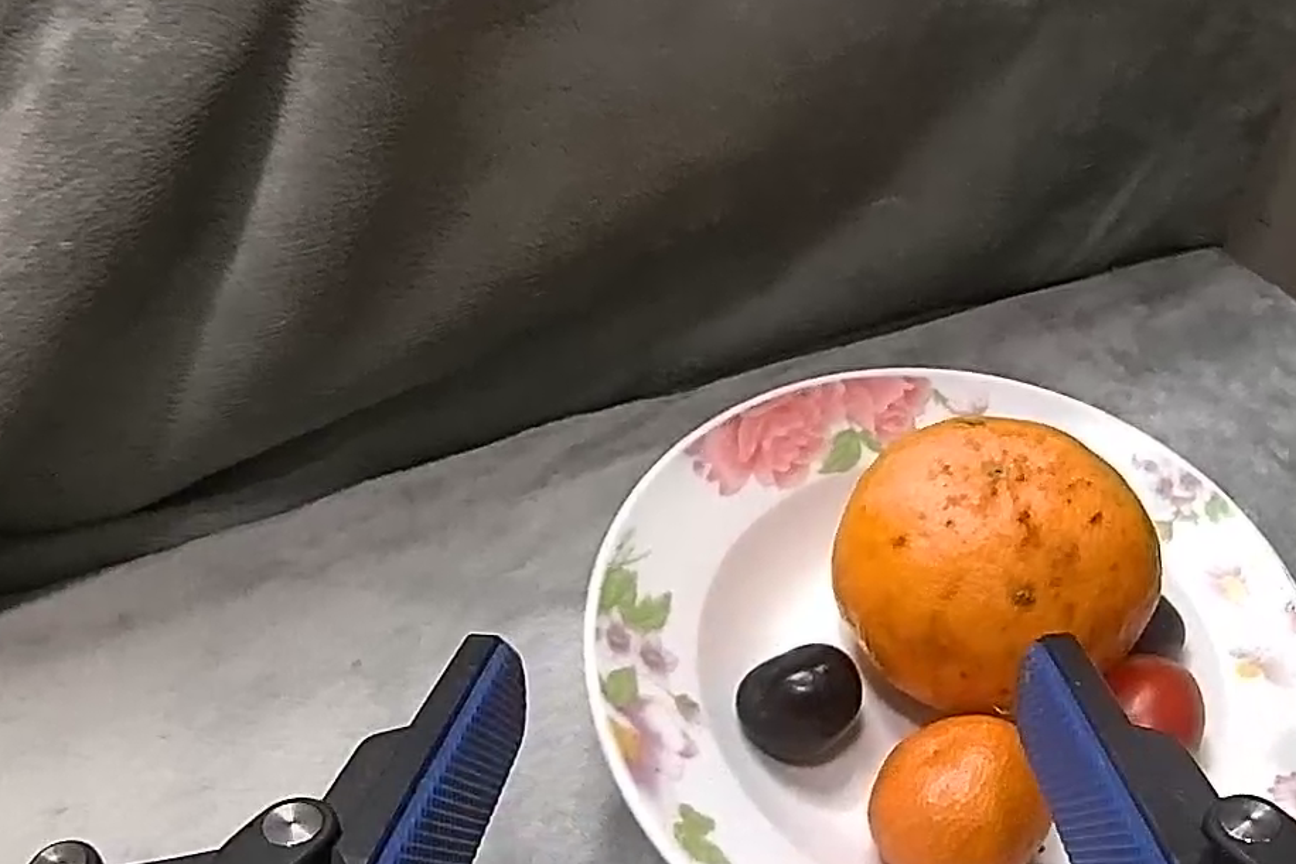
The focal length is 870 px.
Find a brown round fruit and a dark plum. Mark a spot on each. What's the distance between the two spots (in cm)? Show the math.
Brown round fruit: pixel (988, 538), depth ≈ 16.9 cm
Dark plum: pixel (800, 703), depth ≈ 17.7 cm
Difference across the image ≈ 5.2 cm
Depth difference = 17.7 − 16.9 = 0.8 cm
Total distance = √(difference across the image² + depth difference²) = √(5.2² + 0.8²) = 5.3 cm
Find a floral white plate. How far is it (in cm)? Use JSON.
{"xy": [713, 563], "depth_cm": 21.0}
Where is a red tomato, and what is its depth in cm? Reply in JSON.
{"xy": [1160, 696], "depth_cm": 17.1}
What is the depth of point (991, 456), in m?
0.183
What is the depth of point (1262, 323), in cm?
35.2
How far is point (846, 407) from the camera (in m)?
0.246
